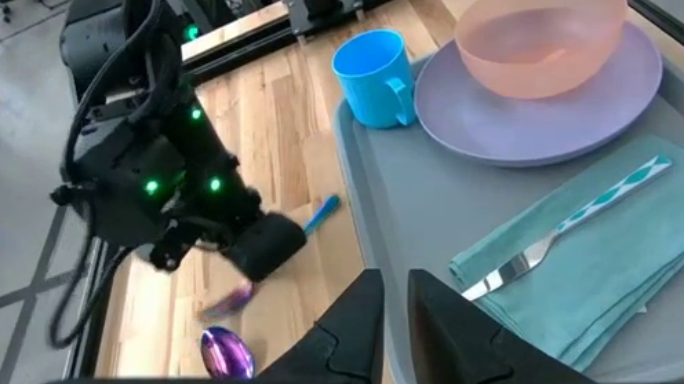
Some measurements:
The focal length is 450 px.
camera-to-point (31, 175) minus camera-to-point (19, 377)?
approximately 977 mm
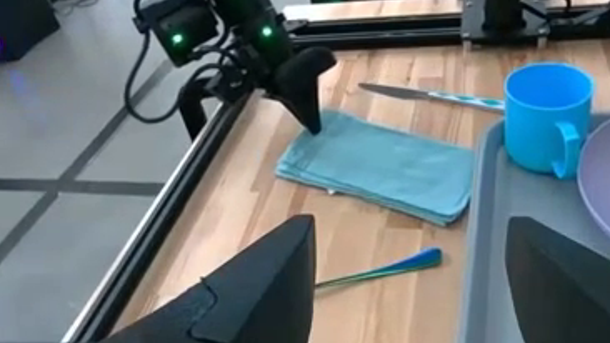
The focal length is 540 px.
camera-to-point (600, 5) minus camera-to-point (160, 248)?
approximately 147 mm
